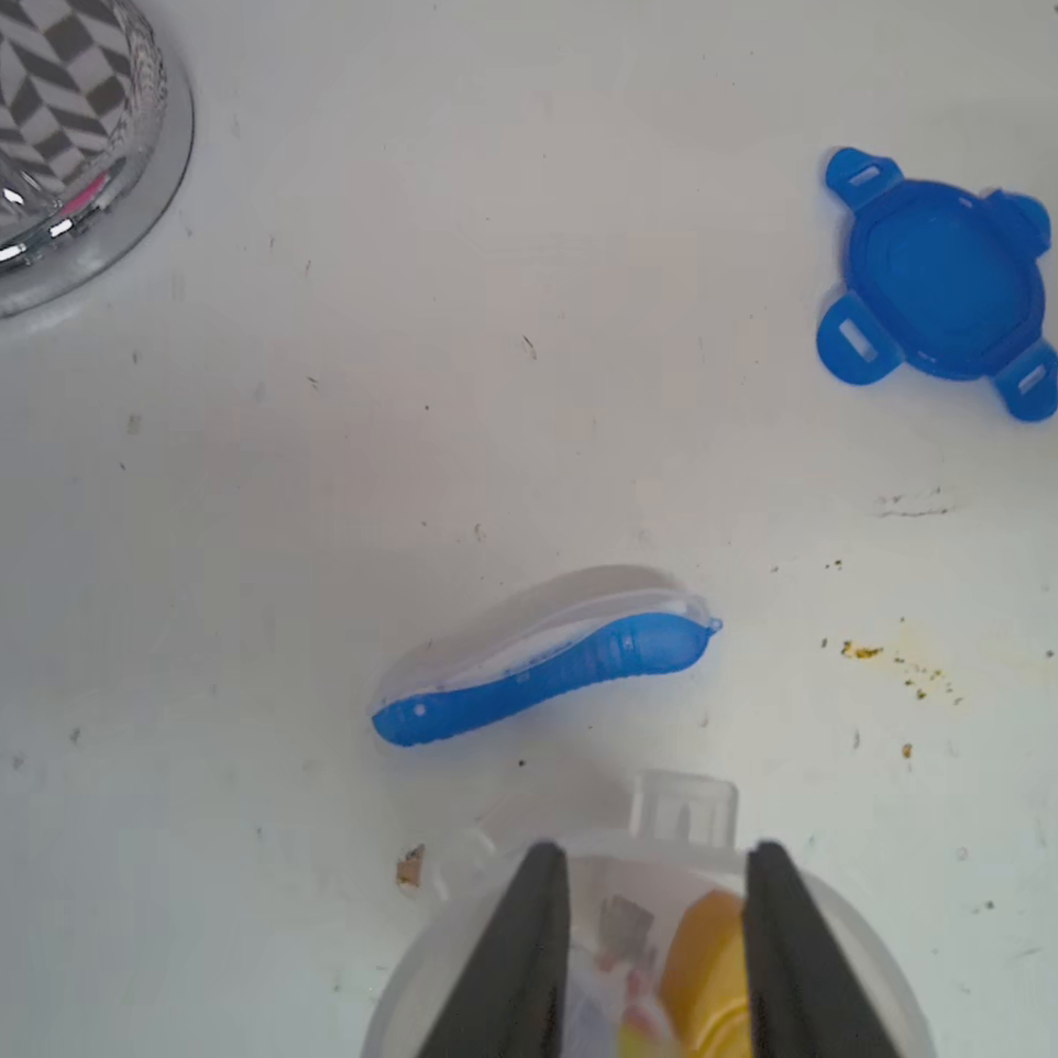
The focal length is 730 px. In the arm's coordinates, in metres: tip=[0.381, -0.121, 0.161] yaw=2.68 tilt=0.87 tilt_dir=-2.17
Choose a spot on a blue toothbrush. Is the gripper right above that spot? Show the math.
Blue toothbrush: pixel (539, 665)
Going straight down, the gripper lands at: (550, 812)
Error right in the picture ≈ -0.005 m
Error up in the picture ≈ 0.040 m
Picture right, in the arm's axes = (cos(yaw), sin(yaw)) = (cos(2.68), sin(2.68)) = (-0.895, 0.445)
Picture up, in the arm's axes = (-sin(yaw), cos(yaw)) = (-0.445, -0.895)
Move = error right × picture right + error up × picture up = -0.005 × (-0.895, 0.445) + 0.040 × (-0.445, -0.895) = (-0.013, -0.038) m
New position = tip + move = (0.381, -0.121) + (-0.013, -0.038) = (0.368, -0.159) m
Length of the move = √((-0.013)² + (-0.038)²) = 0.040 m
Lined up (within 0.02 m)? 0.040 ≥ 0.02, so no
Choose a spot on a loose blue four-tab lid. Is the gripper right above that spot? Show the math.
Loose blue four-tab lid: pixel (933, 280)
Going straight down, the gripper lands at: (550, 812)
Error right in the picture ≈ 0.150 m
Error up in the picture ≈ 0.184 m
Picture right, in the arm's axes = (cos(yaw), sin(yaw)) = (cos(2.68), sin(2.68)) = (-0.895, 0.445)
Picture up, in the arm's axes = (-sin(yaw), cos(yaw)) = (-0.445, -0.895)
Move = error right × picture right + error up × picture up = 0.150 × (-0.895, 0.445) + 0.184 × (-0.445, -0.895) = (-0.216, -0.098) m
New position = tip + move = (0.381, -0.121) + (-0.216, -0.098) = (0.165, -0.219) m
Length of the move = √((-0.216)² + (-0.098)²) = 0.237 m
Lined up (within 0.02 m)? 0.237 ≥ 0.02, so no
